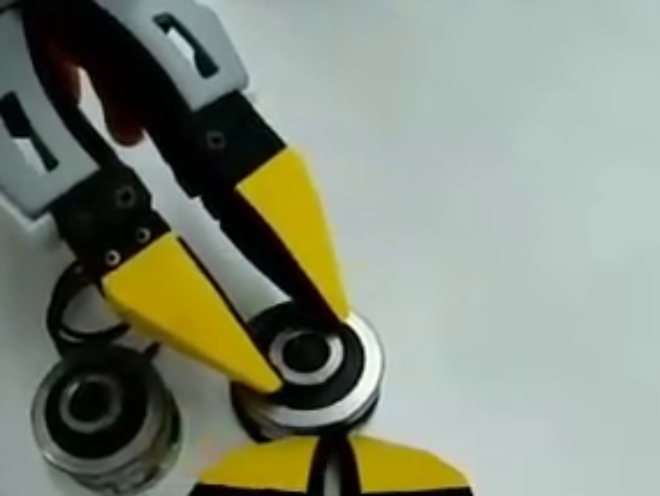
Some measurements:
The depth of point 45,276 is 17.4 cm.
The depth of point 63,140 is 10.2 cm.
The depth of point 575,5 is 39.1 cm.
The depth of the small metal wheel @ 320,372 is 12.6 cm.
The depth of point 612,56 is 30.6 cm.
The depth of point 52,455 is 11.0 cm.
